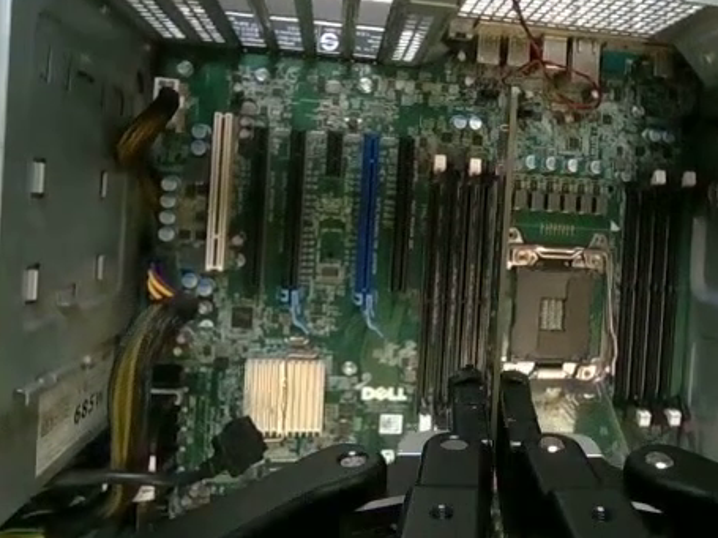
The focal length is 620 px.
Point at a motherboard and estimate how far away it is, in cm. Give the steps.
Position in the image: (379, 229)
Opposite edges: (152, 261), (622, 255)
Size in the image = √((622 − 152)² + (261 − 255)²) = 470 px
Actual size ≈ 27.2 cm
Depth = focal length × actual size / size in the image = 620 × 27.2 / 470 = 35.9 cm
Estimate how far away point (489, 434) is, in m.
0.124
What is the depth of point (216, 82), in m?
0.347
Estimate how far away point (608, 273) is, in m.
0.385
